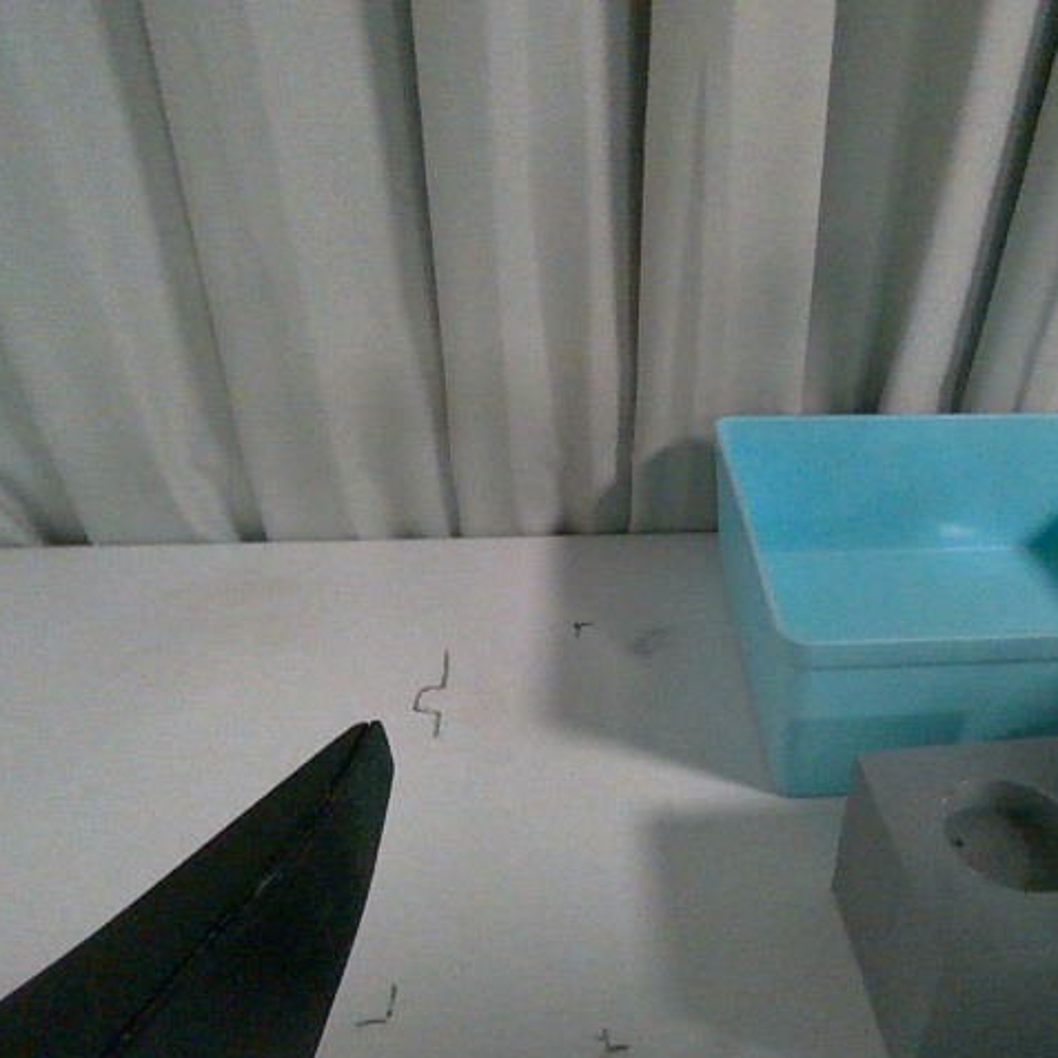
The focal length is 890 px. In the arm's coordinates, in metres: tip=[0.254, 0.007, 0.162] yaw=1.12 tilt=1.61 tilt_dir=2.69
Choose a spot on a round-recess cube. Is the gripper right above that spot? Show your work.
Round-recess cube: at (1008, 890)
Where the gripper would land: below the picture
Gap right in the picture: about 0.114 m
Gap up in the picture: about 0.121 m
Picture right, in the arm's axes = (cos(yaw), sin(yaw)) = (cos(1.12), sin(1.12)) = (0.436, 0.900)
Picture up, in the arm's axes = (-sin(yaw), cos(yaw)) = (-0.900, 0.436)
Move = gap right * picture right + gap up * picture up = 0.114 * (0.436, 0.900) + 0.121 * (-0.900, 0.436) = (-0.059, 0.155) m
Goal = tip + move = (0.254, 0.007) + (-0.059, 0.155) = (0.195, 0.162) m
Distance to move = sqrt((-0.059)^2 + 0.155^2) = 0.166 m
Lined up (within 0.02 m)? 0.166 >= 0.02, so no
